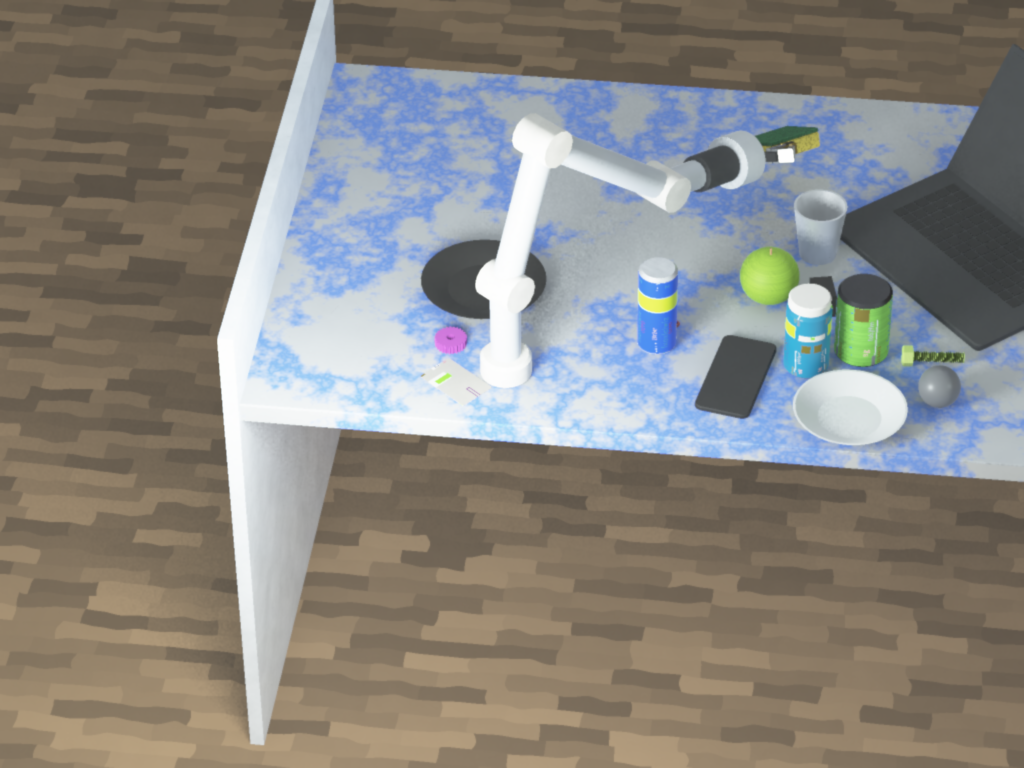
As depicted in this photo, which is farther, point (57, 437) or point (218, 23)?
point (218, 23)

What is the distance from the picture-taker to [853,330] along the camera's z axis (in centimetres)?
483.1

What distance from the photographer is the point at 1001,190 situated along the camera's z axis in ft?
16.776

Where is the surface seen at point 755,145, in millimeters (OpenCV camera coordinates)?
(340, -333, 5021)

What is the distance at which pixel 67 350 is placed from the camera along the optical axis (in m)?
5.921

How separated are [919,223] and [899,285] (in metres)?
0.136

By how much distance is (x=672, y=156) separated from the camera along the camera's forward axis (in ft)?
17.166

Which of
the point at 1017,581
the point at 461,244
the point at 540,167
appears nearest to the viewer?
the point at 540,167

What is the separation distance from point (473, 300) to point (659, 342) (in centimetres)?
28.0

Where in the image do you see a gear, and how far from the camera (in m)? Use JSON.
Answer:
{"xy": [450, 340], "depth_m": 4.904}

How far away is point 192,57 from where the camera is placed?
654.1cm

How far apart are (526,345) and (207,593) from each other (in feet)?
2.858

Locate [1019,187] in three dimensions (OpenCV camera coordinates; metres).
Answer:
(0.719, -0.278, 5.091)

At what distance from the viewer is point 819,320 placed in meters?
4.786

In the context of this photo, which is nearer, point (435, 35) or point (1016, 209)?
point (1016, 209)

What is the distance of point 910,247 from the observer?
504.9 cm

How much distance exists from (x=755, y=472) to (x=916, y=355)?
0.853 metres

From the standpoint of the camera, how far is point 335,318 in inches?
195.30

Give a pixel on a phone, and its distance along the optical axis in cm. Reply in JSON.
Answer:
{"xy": [735, 376], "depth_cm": 484.9}
